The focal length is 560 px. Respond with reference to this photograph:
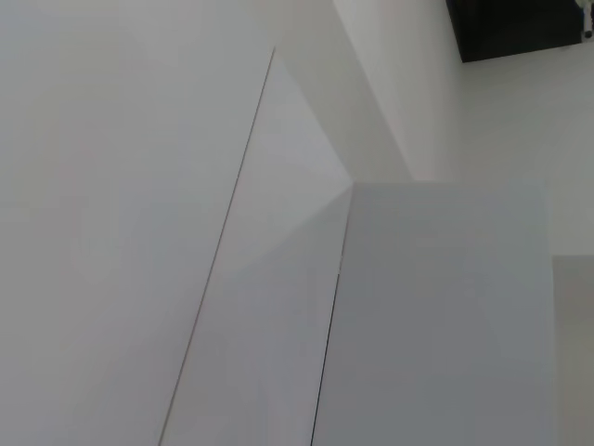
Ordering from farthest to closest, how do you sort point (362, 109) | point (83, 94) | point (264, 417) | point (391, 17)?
point (391, 17) > point (362, 109) > point (264, 417) > point (83, 94)

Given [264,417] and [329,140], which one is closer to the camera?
[264,417]

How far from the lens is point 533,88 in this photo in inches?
99.88

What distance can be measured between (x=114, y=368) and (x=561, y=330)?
71.02 inches

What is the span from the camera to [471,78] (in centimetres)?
268.8

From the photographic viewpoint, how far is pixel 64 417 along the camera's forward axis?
0.529 metres

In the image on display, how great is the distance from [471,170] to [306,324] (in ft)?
5.457

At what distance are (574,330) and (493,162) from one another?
0.780 metres

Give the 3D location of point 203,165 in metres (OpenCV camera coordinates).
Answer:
(-0.115, -0.079, 0.746)

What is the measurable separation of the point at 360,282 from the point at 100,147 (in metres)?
0.652

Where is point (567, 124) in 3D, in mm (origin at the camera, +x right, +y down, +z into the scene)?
(1154, -420, 2382)

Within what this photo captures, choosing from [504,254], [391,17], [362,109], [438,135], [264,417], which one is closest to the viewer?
[264,417]

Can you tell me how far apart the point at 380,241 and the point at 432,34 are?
1290 millimetres

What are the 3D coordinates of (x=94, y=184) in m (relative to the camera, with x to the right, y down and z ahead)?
(-0.199, -0.042, 0.575)

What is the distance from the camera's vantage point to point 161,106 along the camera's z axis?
26.60 inches

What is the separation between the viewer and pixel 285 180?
957 millimetres

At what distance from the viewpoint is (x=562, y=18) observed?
2503 mm

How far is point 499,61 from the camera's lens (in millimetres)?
2683

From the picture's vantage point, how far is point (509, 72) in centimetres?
263.4

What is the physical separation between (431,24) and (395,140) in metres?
0.756

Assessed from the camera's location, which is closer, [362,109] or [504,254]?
[504,254]

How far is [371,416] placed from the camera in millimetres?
968

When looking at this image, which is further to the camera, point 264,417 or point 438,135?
point 438,135
